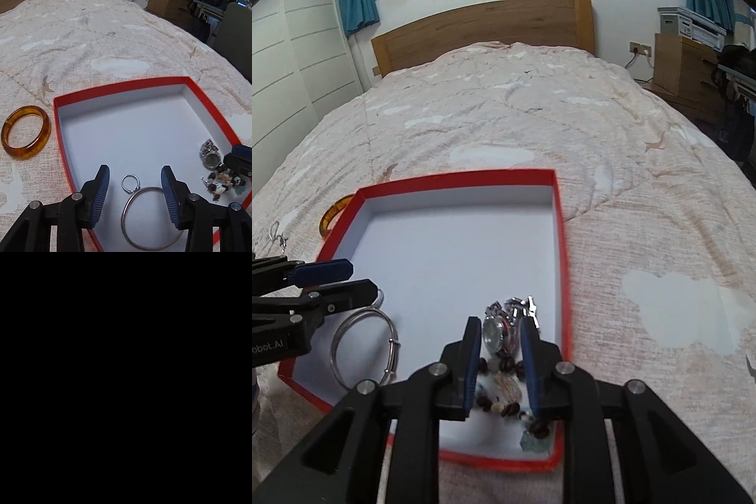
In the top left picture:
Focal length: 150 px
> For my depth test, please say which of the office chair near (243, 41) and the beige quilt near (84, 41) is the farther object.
the office chair
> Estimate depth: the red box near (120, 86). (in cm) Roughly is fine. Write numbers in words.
eighteen centimetres
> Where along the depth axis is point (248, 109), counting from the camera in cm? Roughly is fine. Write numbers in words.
twenty-four centimetres
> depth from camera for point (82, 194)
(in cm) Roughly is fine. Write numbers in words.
eight centimetres
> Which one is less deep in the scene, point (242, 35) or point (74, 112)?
point (74, 112)
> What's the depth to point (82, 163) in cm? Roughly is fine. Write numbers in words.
fifteen centimetres
